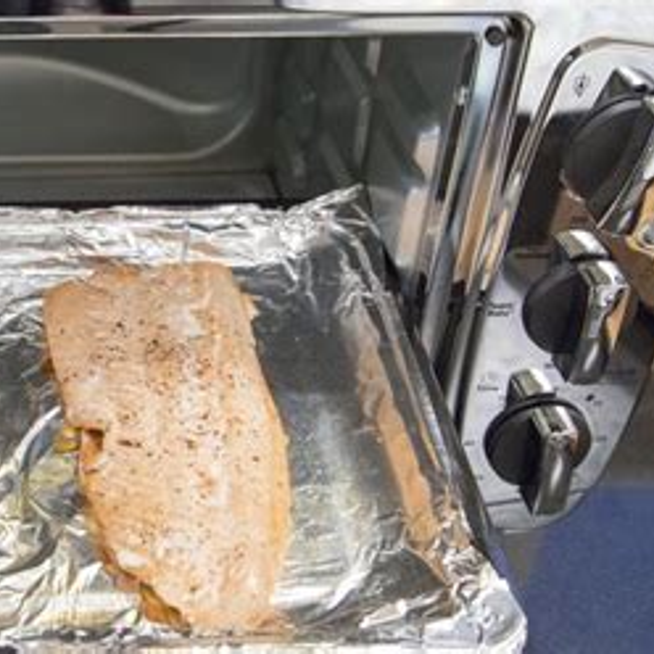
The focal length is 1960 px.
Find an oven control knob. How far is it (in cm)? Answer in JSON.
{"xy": [623, 148], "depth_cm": 66.2}
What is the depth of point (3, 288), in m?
0.84
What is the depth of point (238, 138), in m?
0.95
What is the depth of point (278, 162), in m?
0.94
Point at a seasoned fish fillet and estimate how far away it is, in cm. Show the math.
Location: (175, 439)
Endpoints: (127, 270), (230, 628)
Apparent span = √((230 − 127)² + (628 − 270)²) = 373 px
Physical span ≈ 14.3 cm
Distance from the camera = focal length × physical span / apparent span = 1960 × 14.3 / 373 = 75.1 cm
